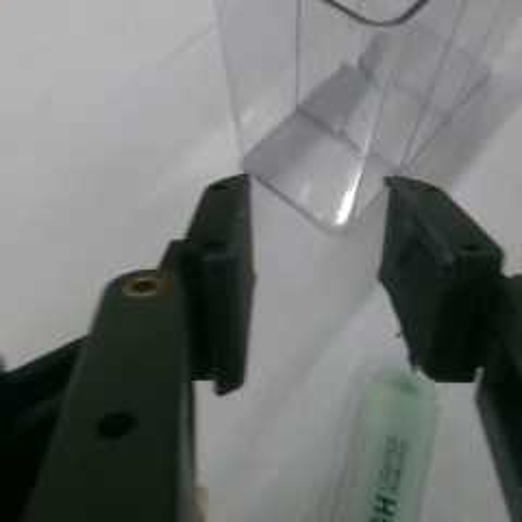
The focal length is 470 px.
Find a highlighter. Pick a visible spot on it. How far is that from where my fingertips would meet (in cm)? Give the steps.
Where the fingertips would meet: pixel (308, 240), depth ≈ 10.8 cm
Highlighter: pixel (390, 433), depth ≈ 15.2 cm
Forward = object depth - fingertip depth = 15.2 - 10.8 = 4.4 cm
Right of the fingertips ≈ 2.9 cm
Down from the fingertips ≈ 6.0 cm
Total distance = √(forward² + right² + down²) = √(4.4² + 2.9² + 6.0²) = 8.0 cm
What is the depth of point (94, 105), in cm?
22.7
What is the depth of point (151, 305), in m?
0.074
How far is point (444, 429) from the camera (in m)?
0.164
